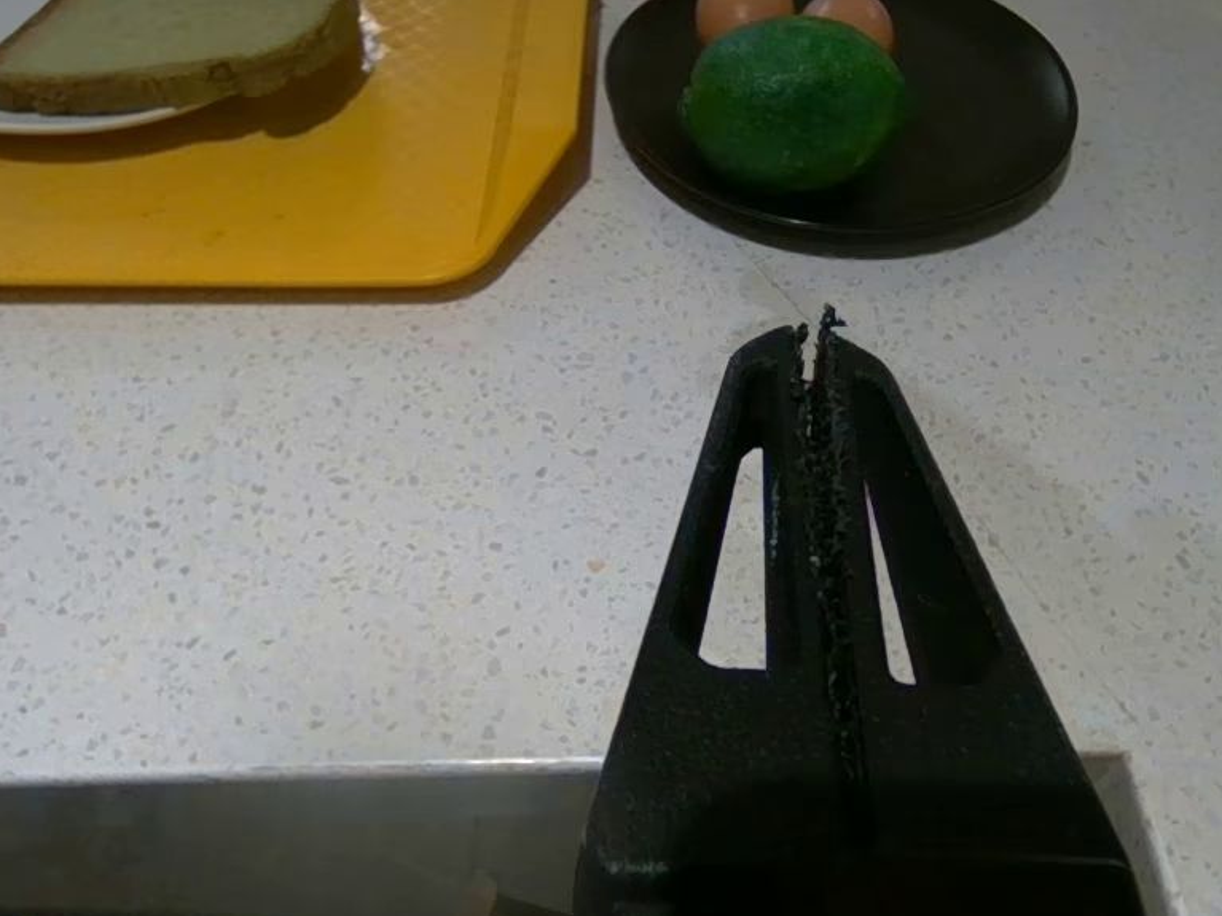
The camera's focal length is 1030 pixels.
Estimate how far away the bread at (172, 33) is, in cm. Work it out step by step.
Real span ≈ 14.2 cm
Endpoints: (11, 33), (359, 33)
Span in pixels = 359 − 11 = 348 px
Distance = focal length × real span / span in pixels = 1030 × 14.2 / 348 = 42.0 cm
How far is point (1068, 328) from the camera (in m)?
0.38
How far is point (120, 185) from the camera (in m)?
0.41
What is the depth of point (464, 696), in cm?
28.3
